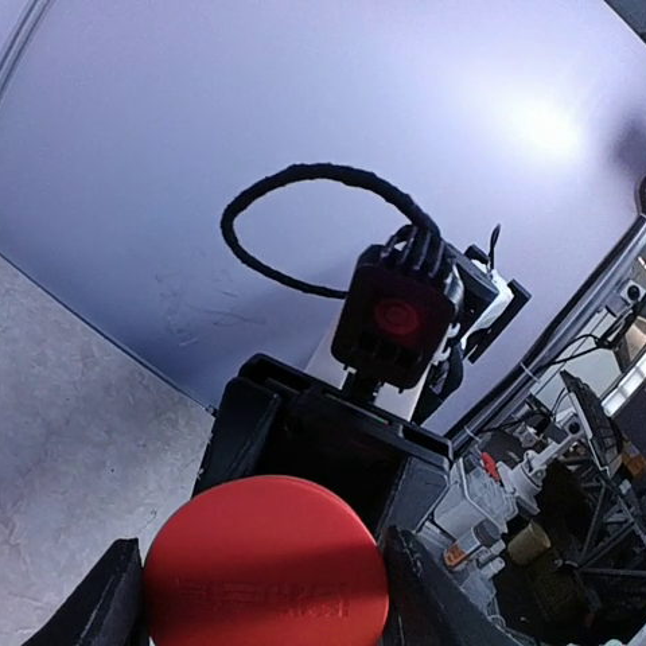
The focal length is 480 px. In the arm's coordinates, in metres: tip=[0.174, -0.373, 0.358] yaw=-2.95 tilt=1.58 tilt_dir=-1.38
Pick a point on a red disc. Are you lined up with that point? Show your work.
Red disc: pixel (264, 559)
Where the gripper would land, going straight down: (262, 558)
Offset right in the image ~ -0.004 m
Offset up in the image ~ -0.007 m
Image right, in the arm's axes = (cos(yaw), sin(yaw)) = (cos(-2.95), sin(-2.95)) = (-0.982, -0.190)
Image up, in the arm's axes = (-sin(yaw), cos(yaw)) = (0.190, -0.982)
Move = offset right * image right + offset up * image up = -0.004 * (-0.982, -0.190) + (-0.007) * (0.190, -0.982) = (0.003, 0.008) m
Target = tip + move = (0.174, -0.373) + (0.003, 0.008) = (0.177, -0.365) m
Length of the move = sqrt(0.003**2 + 0.008**2) = 0.009 m
Lined up (within 0.02 m)? 0.009 < 0.02, so yes
